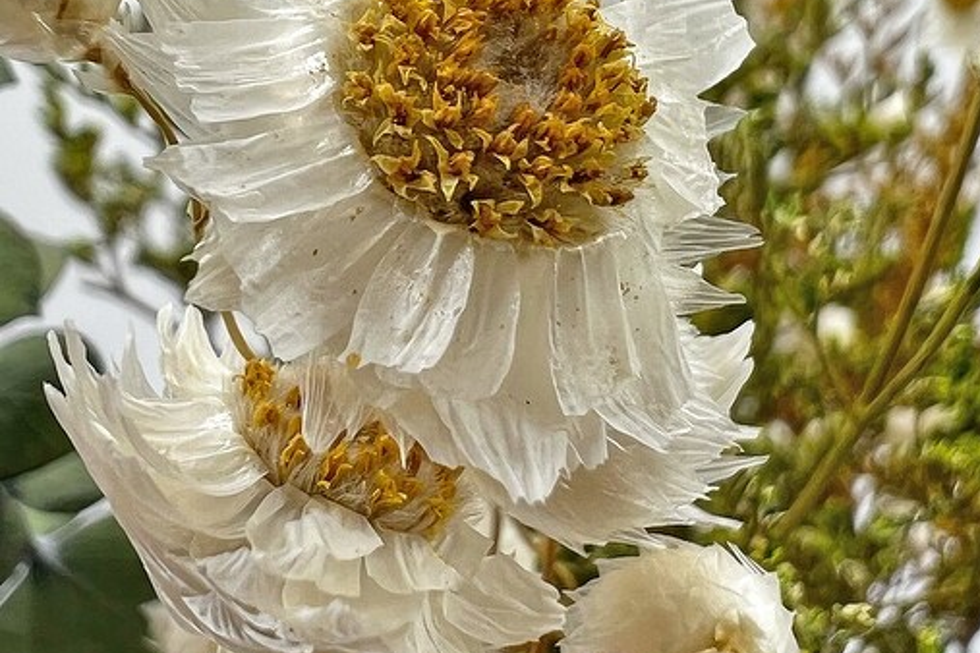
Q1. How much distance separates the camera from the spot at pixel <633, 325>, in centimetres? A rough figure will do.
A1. 9 cm

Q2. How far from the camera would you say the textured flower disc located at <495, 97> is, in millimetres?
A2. 85 mm

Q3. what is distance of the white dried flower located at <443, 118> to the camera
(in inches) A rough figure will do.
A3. 3 in

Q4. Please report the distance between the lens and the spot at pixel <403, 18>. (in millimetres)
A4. 86 mm

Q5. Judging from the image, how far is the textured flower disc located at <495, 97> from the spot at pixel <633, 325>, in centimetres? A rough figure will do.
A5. 1 cm

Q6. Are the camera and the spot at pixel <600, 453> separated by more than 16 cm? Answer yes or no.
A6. no

